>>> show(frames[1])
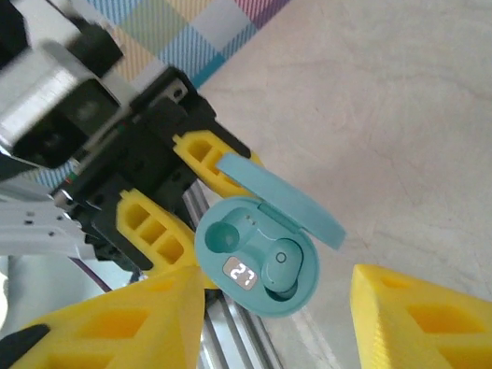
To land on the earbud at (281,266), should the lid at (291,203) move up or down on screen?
down
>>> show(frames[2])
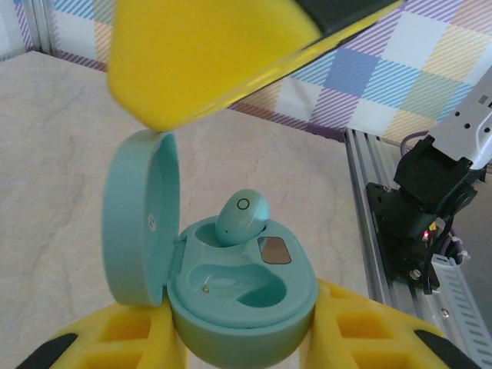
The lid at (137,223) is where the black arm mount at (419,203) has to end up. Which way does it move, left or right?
left
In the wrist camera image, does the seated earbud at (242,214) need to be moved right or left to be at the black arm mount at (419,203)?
right
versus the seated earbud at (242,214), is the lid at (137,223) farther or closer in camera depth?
closer
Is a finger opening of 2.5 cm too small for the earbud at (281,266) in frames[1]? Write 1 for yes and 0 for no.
0
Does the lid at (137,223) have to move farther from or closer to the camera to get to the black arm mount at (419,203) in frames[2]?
farther
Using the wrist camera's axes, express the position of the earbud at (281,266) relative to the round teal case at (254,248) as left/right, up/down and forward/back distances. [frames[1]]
1.1 cm right, then 0.4 cm down, then 1.1 cm back
